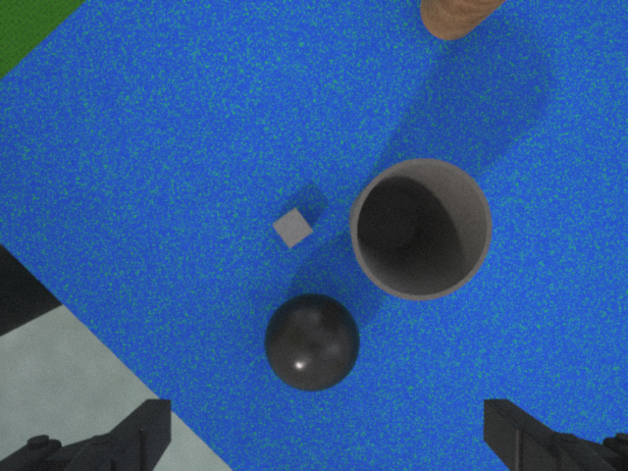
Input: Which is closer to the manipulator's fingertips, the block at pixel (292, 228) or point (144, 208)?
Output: the block at pixel (292, 228)
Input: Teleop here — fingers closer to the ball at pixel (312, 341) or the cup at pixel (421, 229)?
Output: the ball
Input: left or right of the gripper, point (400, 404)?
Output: right
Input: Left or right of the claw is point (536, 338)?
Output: right
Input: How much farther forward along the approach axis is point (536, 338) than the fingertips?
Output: ~197 mm
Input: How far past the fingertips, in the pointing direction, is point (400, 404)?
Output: ~200 mm
